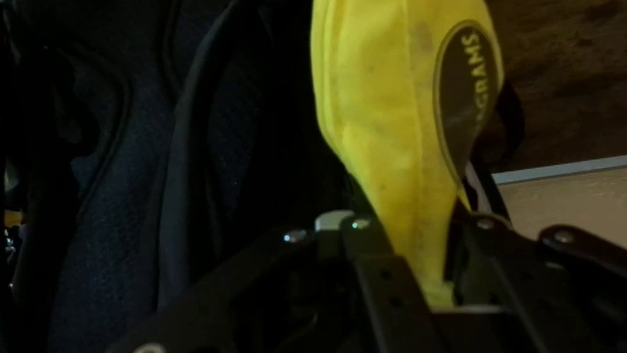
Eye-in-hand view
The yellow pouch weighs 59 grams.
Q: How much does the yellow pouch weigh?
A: The yellow pouch weighs 59 grams.
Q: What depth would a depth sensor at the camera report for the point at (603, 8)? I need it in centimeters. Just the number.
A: 33.1
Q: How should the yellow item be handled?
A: Grip it firmly but gently by its narrow end, and lift it slowly so it doesn't snag on the straps.
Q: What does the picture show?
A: A dark gripper is at a yellow fabric pouch with a dark oval label, beside black padded fabric that looks like a backpack.
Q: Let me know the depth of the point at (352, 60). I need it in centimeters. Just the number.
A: 12.5
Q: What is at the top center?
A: A yellow fabric pouch
